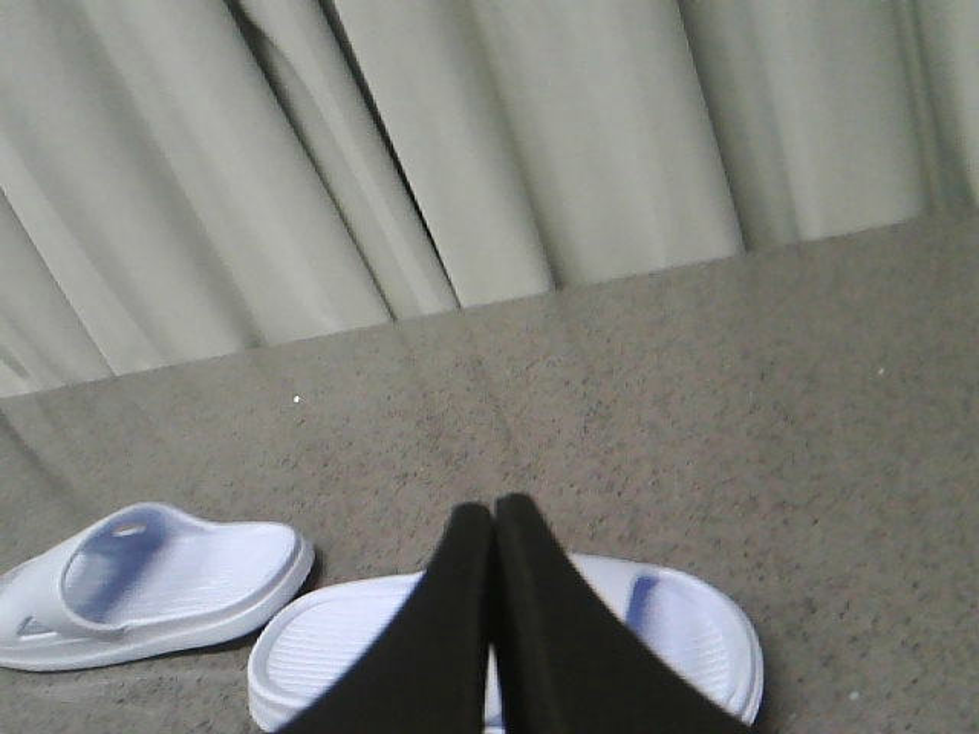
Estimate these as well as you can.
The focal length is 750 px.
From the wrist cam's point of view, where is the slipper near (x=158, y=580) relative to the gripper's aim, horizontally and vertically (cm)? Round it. left by 20 cm; down by 22 cm
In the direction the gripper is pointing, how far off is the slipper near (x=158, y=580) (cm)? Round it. 29 cm
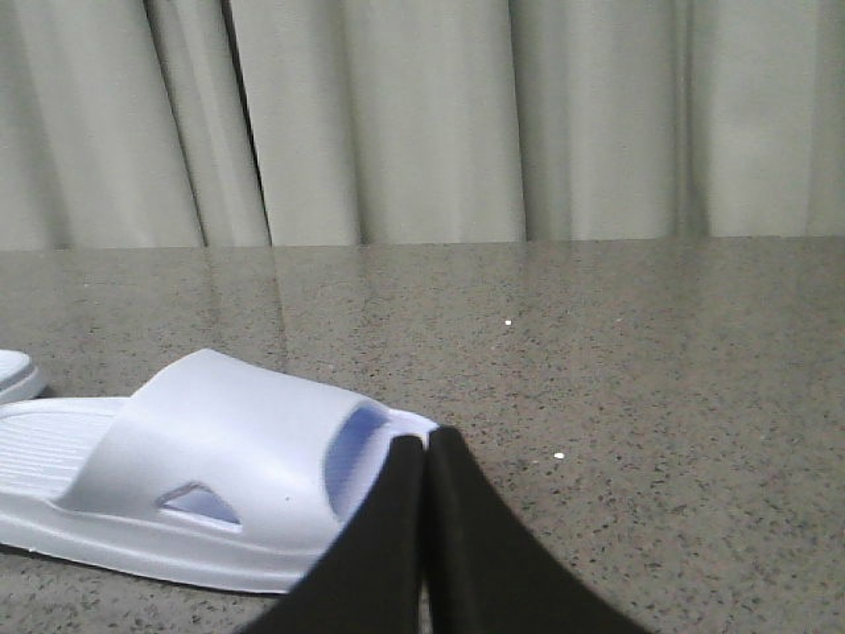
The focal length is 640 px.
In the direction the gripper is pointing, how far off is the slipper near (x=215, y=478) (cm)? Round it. 9 cm
